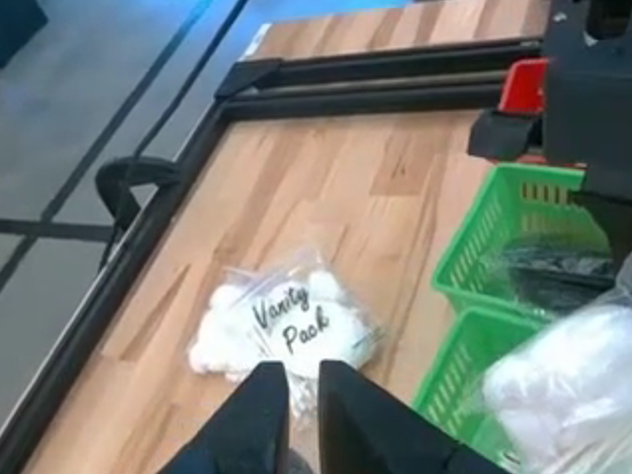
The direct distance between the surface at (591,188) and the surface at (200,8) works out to 3.071 meters.
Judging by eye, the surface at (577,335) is 0.275 meters from the camera.
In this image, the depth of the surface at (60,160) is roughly 2.497 meters.
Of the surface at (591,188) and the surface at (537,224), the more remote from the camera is the surface at (537,224).
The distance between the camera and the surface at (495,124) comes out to 0.299 meters.
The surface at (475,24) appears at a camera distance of 0.678 meters.
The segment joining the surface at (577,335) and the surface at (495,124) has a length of 0.098 meters.
